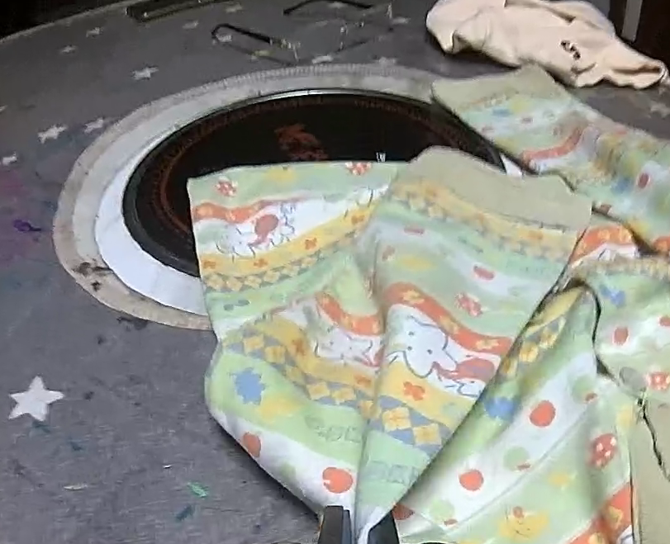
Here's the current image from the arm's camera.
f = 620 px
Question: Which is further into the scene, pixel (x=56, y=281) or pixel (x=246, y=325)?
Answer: pixel (x=56, y=281)

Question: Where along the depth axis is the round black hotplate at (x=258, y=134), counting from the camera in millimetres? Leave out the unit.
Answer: 423

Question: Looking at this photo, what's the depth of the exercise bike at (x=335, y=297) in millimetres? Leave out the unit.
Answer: no exercise bike in view

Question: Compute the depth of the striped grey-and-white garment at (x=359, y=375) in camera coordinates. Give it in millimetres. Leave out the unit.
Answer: not in view

